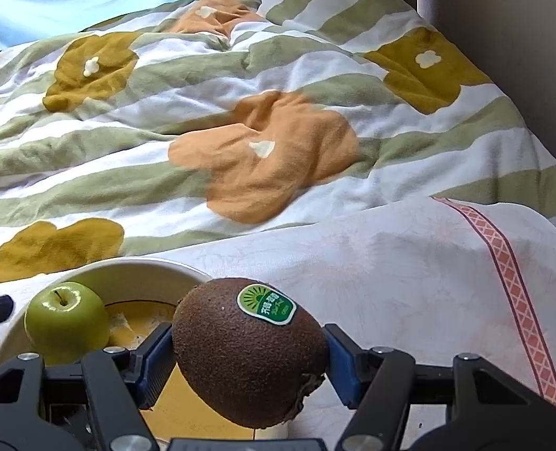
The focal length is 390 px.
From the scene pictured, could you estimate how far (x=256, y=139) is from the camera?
1.984 feet

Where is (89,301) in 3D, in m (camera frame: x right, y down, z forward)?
(-0.109, 0.044, 0.208)

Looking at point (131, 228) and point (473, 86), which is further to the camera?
point (473, 86)

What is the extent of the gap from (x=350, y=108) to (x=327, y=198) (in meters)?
0.166

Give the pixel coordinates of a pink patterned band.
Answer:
(504, 257)

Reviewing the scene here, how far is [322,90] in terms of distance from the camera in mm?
622

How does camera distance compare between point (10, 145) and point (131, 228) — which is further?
point (10, 145)

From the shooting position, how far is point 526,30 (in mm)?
681

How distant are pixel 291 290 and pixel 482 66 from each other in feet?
3.191

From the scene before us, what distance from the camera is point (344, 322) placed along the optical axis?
0.240 metres

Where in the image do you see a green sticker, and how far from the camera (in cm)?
(267, 304), 12.1 cm

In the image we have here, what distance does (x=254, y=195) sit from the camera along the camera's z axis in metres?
0.537

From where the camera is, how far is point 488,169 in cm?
48.1

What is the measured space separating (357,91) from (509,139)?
0.839 feet

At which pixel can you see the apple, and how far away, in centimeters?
[67, 323], 19.2 centimeters

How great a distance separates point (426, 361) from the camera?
0.716 feet

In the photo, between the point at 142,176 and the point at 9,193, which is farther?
the point at 9,193

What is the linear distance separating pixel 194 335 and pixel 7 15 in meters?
1.512

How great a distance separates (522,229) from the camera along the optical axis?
258 millimetres

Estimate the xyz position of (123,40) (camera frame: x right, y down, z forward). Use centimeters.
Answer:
(-32.5, -40.5, 74.0)
